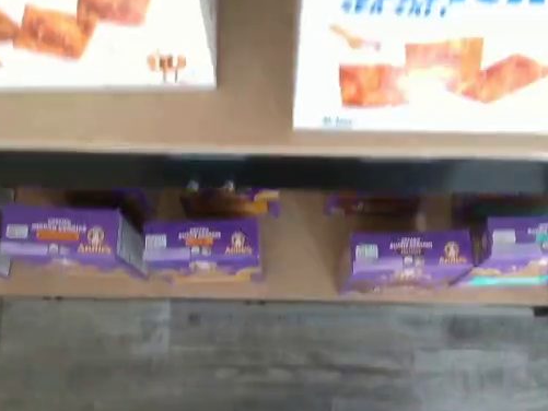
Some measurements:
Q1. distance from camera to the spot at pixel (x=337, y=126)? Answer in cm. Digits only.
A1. 31.6

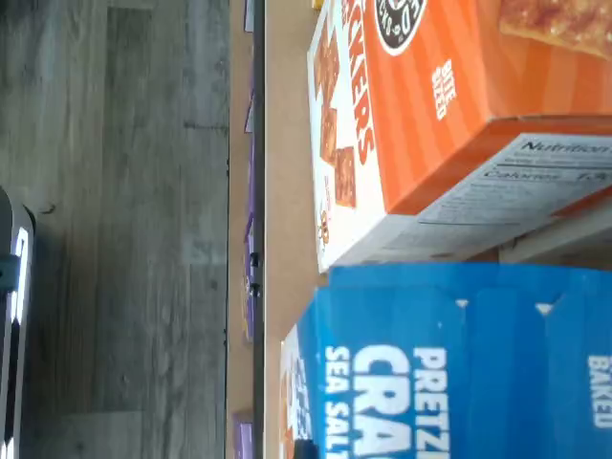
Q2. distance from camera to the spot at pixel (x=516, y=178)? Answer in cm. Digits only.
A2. 17.0

